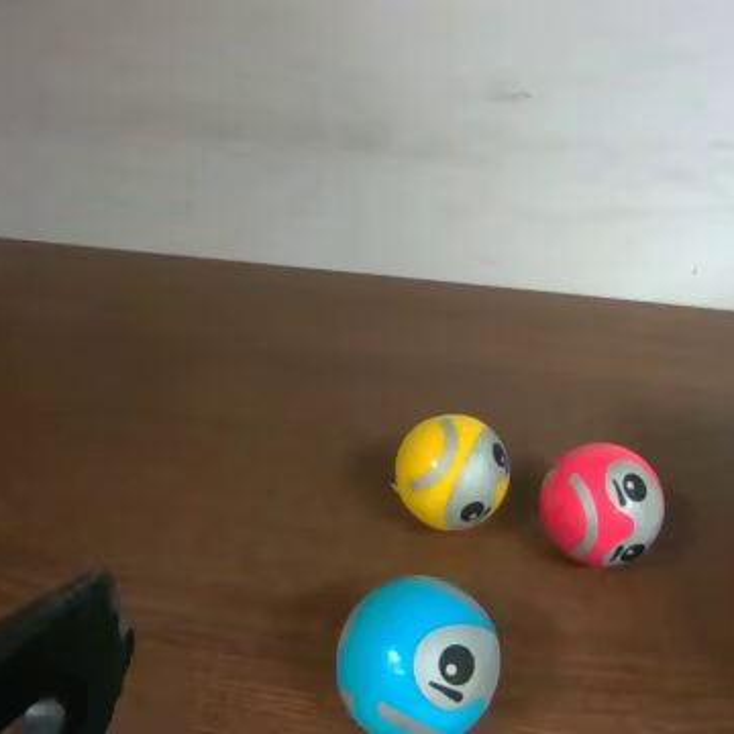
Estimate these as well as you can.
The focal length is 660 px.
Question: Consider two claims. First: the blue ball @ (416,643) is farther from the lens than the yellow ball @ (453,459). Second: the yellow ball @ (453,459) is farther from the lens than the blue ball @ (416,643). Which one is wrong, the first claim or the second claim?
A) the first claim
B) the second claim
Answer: A) the first claim

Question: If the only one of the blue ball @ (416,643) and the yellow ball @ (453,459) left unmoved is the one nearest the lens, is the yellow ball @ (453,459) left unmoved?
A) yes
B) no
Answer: B) no

